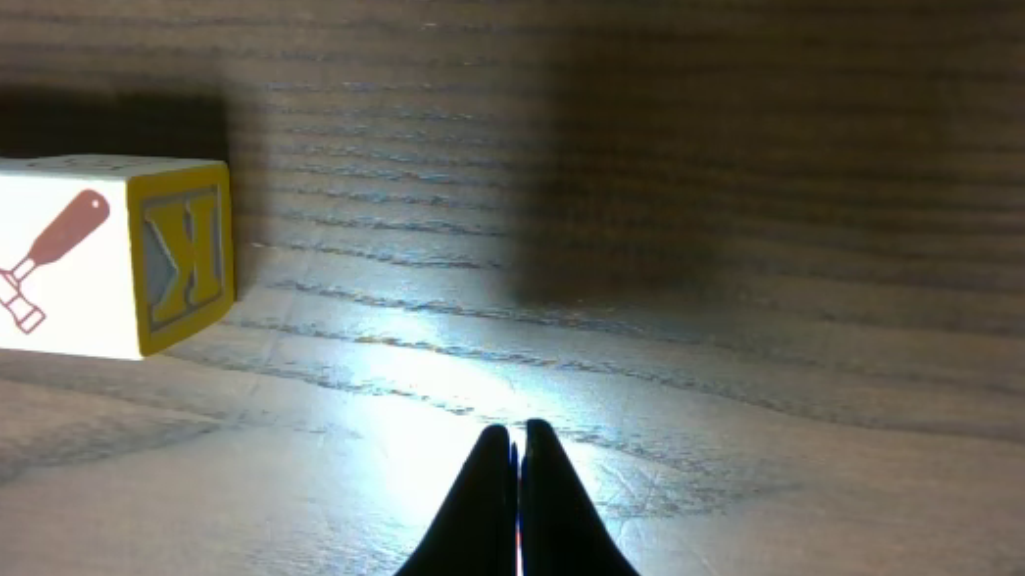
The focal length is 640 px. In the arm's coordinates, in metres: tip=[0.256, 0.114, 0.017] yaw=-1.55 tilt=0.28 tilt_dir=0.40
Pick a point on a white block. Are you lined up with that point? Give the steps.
White block: at (91, 234)
Where the gripper would land: (522, 395)
Gap right in the image: about -0.063 m
Gap up in the image: about 0.035 m
Image right, in the arm's axes = (cos(yaw), sin(yaw)) = (cos(-1.55), sin(-1.55)) = (0.021, -1.000)
Image up, in the arm's axes = (-sin(yaw), cos(yaw)) = (1.000, 0.021)
Move = gap right * image right + gap up * image up = -0.063 * (0.021, -1.000) + 0.035 * (1.000, 0.021) = (0.034, 0.064) m
Goal = tip + move = (0.256, 0.114) + (0.034, 0.064) = (0.290, 0.178) m
Length of the move = sqrt(0.034^2 + 0.064^2) = 0.072 m
Lined up (within 0.02 m)? 0.072 >= 0.02, so no
